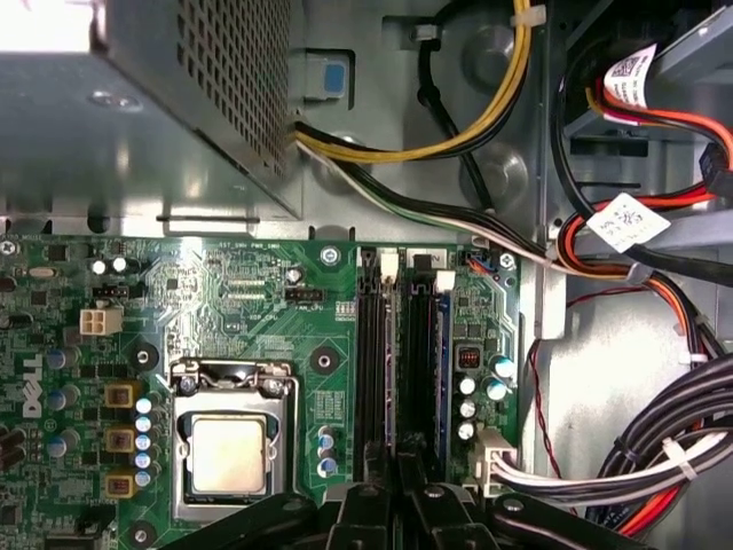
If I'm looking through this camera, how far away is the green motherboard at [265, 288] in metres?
0.187m
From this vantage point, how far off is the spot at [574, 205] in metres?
0.130m
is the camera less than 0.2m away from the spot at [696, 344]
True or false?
true
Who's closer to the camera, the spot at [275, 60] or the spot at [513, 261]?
the spot at [275, 60]
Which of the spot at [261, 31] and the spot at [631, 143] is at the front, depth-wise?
the spot at [261, 31]
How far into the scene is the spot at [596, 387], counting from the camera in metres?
0.203m
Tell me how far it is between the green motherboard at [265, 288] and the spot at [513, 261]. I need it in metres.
0.103m
